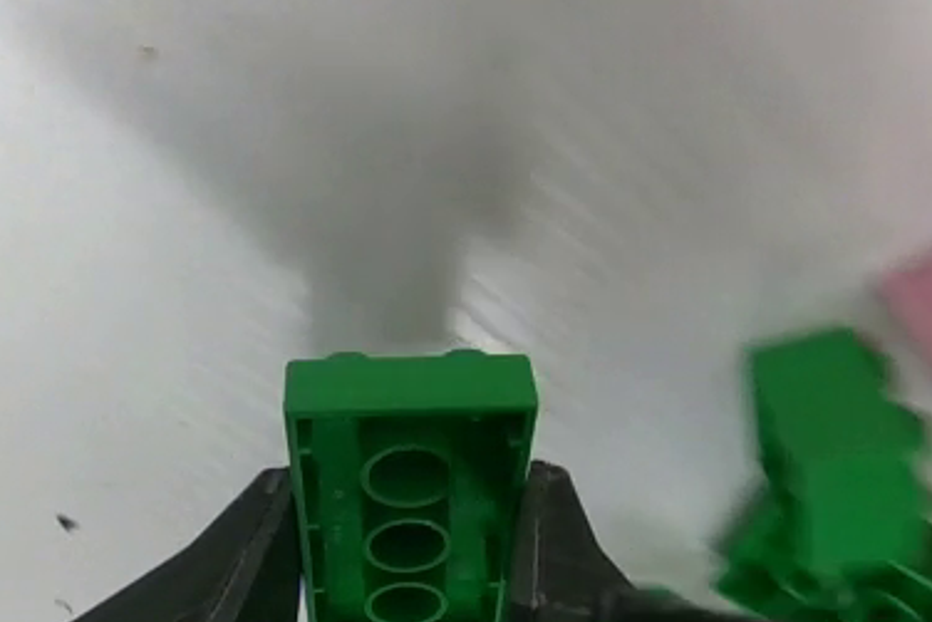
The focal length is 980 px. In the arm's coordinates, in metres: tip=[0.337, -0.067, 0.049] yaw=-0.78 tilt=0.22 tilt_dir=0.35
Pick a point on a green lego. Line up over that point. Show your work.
Green lego: at (405, 444)
Where the gripper would land: (352, 499)
Error right in the image ≈ 0.007 m
Error up in the image ≈ 0.021 m
Image right, in the arm's axes = (cos(yaw), sin(yaw)) = (cos(-0.78), sin(-0.78)) = (0.711, -0.703)
Image up, in the arm's axes = (-sin(yaw), cos(yaw)) = (0.703, 0.711)
Move = error right * image right + error up * image up = 0.007 * (0.711, -0.703) + 0.021 * (0.703, 0.711) = (0.020, 0.010) m
Target = tip + move = (0.337, -0.067) + (0.020, 0.010) = (0.357, -0.057) m
Length of the move = sqrt(0.020^2 + 0.010^2) = 0.022 m
Lined up already (within 0.02 m)? 0.022 >= 0.02, so no
